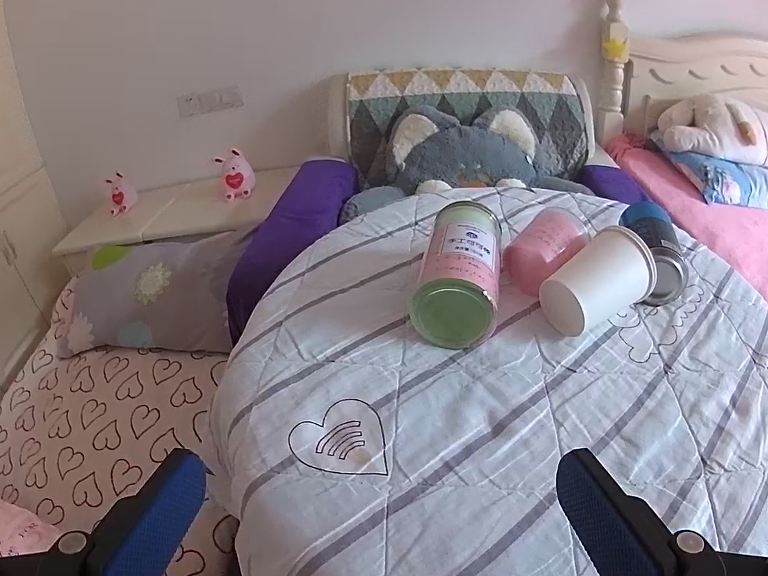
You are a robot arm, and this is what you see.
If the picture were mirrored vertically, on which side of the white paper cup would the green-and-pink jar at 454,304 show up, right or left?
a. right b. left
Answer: b
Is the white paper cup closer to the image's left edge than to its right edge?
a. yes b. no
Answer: b
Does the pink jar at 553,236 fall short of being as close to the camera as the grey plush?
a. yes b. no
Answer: b
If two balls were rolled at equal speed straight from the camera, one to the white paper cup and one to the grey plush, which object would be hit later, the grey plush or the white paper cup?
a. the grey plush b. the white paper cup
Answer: a
